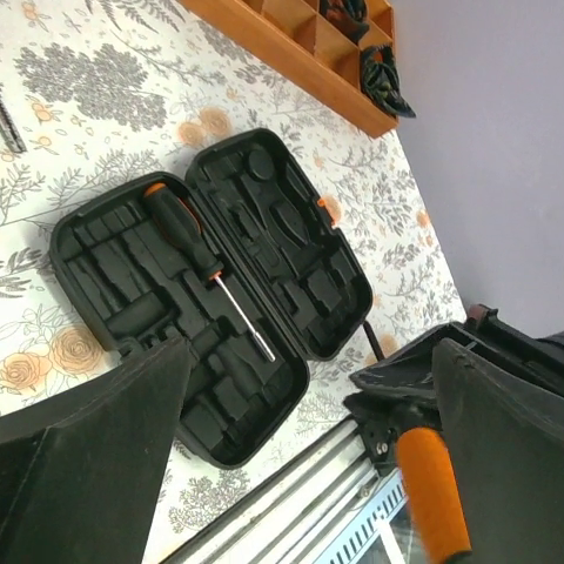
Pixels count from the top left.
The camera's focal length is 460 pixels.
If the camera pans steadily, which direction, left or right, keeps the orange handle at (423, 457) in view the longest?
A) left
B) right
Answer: B
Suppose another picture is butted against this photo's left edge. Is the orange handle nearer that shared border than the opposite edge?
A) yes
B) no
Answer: B
